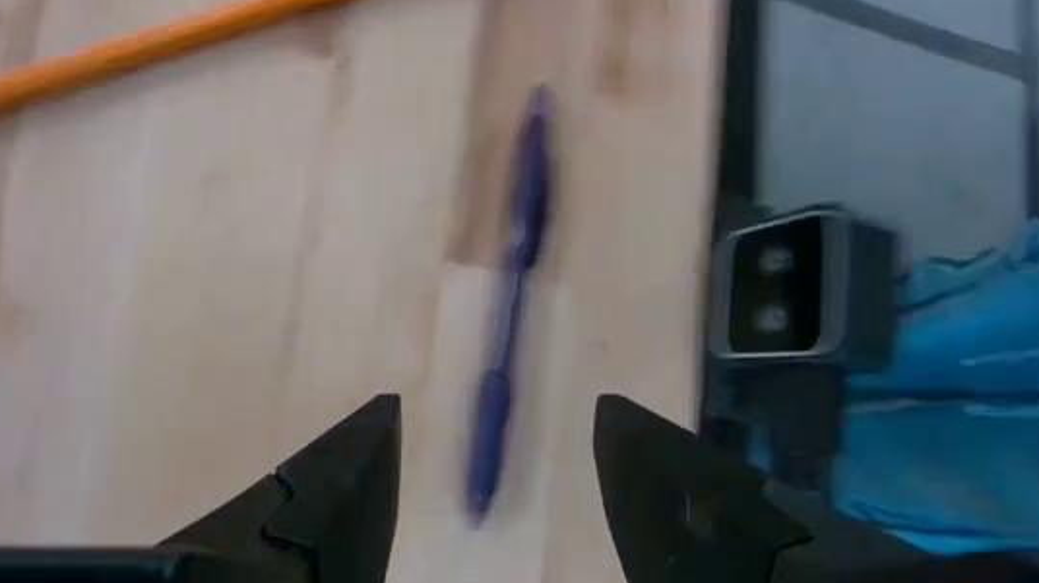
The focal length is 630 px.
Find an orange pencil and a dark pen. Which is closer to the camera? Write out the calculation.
Orange pencil: at (49, 78), depth ~ 17.1 cm
Dark pen: at (532, 163), depth ~ 20.9 cm
Comparison: 17.1 < 20.9
Answer: orange pencil
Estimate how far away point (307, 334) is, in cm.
18.5
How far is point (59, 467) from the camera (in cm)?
16.5
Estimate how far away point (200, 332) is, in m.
0.177
